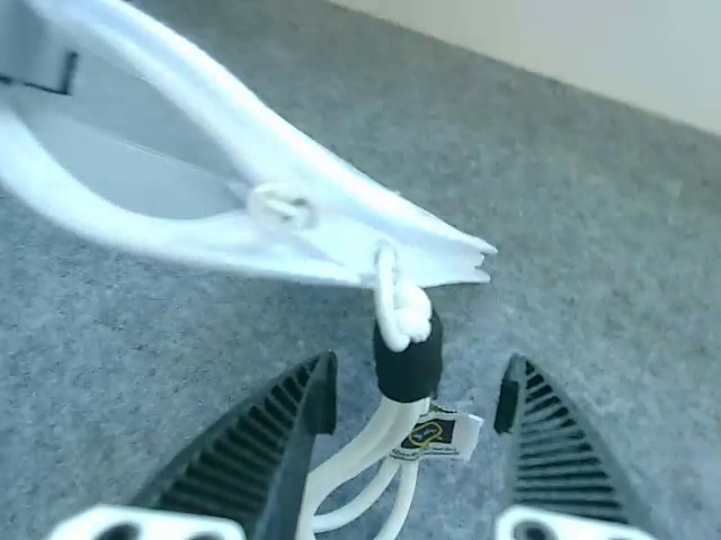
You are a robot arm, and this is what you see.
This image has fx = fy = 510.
Could you estimate how far the spot at 306,162 is from the camera? Use a full sentence.
The camera's distance to the spot at 306,162 comes out to 9.8 cm.

Could you estimate how far the spot at 466,408 is from the camera? Use a full sentence.
The camera's distance to the spot at 466,408 comes out to 22.2 cm.

Could you estimate how far the spot at 323,429 is from the camera? Use a full sentence.
The camera's distance to the spot at 323,429 comes out to 12.2 cm.

Could you estimate how far the spot at 44,379 is from the camera? Use a full sentence.
The camera's distance to the spot at 44,379 comes out to 23.2 cm.

Could you estimate how far the spot at 325,476 is from the camera? Use a full sentence.
The camera's distance to the spot at 325,476 comes out to 14.2 cm.

Could you estimate how far the spot at 418,501 is from the camera? Use a full sentence.
The camera's distance to the spot at 418,501 comes out to 19.6 cm.

